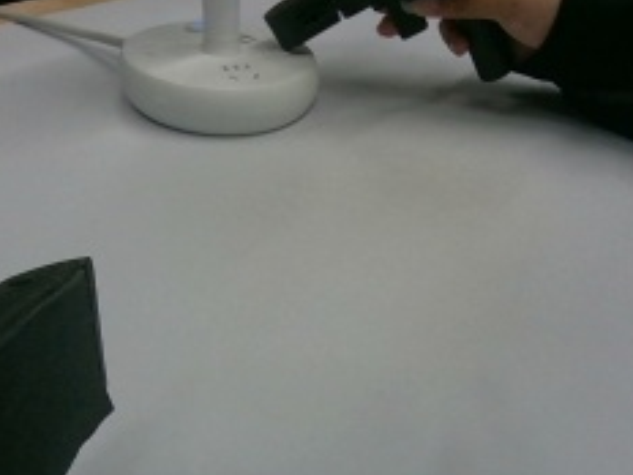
From the viewpoint of this photo, the surface at (577, 468) is eighteen centimetres away.
In the real scene, the surface at (36, 12) and the surface at (631, 238) are separated by fifty-one centimetres, point to point.
The surface at (6, 25) appears at a camera distance of forty-five centimetres.
As the crow flies, the surface at (6, 25) to the surface at (538, 328) is forty-three centimetres.
The camera is separated from the surface at (500, 99) by forty-two centimetres.
